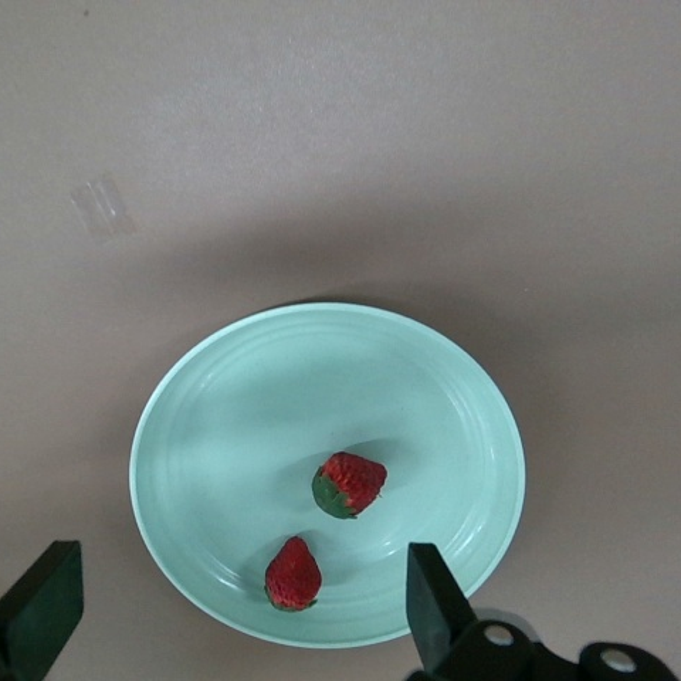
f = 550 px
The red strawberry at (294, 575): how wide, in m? 0.030 meters.
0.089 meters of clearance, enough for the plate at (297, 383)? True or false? False.
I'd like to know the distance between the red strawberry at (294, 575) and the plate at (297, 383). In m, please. 0.104 meters.
